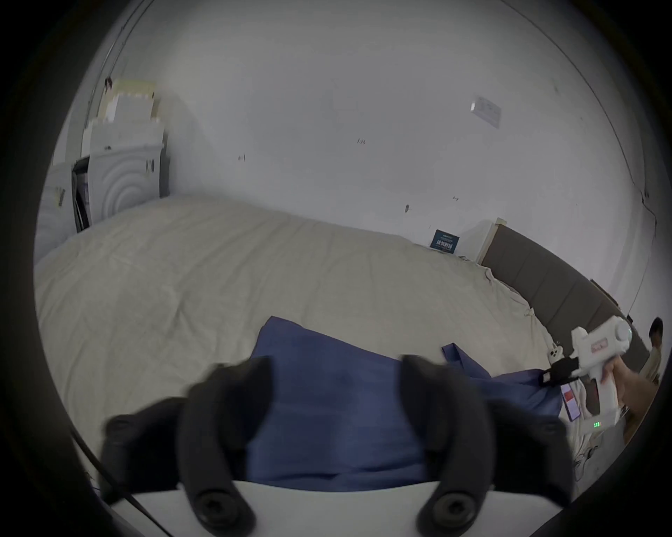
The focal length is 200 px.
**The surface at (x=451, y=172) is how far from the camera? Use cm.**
Around 91 cm.

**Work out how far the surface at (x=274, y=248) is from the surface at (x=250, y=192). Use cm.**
Around 65 cm.

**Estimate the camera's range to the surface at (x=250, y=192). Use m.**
Around 1.03 m.

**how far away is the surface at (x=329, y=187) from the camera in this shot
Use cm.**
Around 101 cm.

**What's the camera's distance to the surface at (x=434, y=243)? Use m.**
Around 1.11 m.

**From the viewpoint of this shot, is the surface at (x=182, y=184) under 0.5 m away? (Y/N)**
N.

